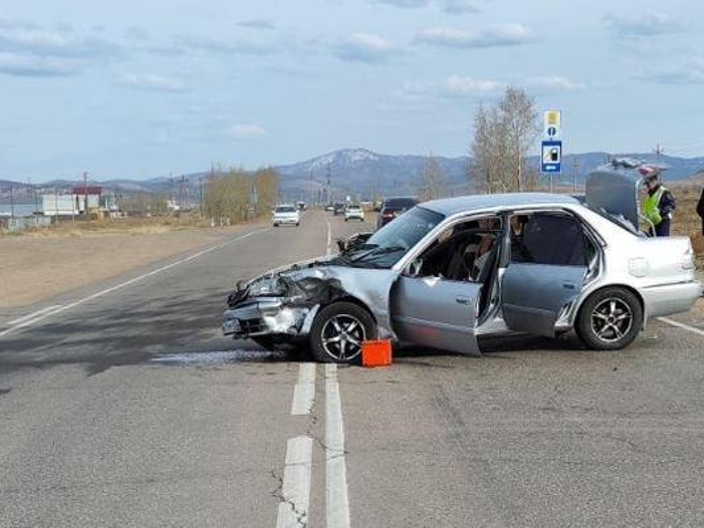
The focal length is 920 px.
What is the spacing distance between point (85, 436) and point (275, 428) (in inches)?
51.5

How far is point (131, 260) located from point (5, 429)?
76.7ft

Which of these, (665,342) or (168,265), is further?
(168,265)

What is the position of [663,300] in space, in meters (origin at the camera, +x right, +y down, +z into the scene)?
(3.13, 0.36, 9.28)

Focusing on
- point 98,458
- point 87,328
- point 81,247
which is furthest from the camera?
point 81,247

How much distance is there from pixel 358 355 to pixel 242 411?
80.1 inches

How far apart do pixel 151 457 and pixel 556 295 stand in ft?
14.9

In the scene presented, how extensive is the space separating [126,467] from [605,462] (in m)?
2.88

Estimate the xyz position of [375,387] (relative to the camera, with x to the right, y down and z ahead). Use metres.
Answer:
(0.20, 1.04, 7.79)

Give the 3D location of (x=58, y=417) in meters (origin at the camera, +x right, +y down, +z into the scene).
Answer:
(-2.21, 1.16, 6.95)

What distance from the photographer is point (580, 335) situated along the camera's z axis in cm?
920

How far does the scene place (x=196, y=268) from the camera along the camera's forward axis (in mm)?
23861

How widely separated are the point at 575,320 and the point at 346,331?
228cm

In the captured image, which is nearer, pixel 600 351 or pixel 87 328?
pixel 600 351

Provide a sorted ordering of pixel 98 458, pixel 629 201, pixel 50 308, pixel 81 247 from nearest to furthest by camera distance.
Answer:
pixel 98 458 → pixel 629 201 → pixel 50 308 → pixel 81 247

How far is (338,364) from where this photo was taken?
880 centimetres

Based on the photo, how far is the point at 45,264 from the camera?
97.0 feet

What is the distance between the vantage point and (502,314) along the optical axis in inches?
349

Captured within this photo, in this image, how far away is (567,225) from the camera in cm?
921

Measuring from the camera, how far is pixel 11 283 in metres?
22.0

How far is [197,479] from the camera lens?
17.4 feet

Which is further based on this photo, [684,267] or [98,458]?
[684,267]

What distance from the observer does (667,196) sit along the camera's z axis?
1345 centimetres
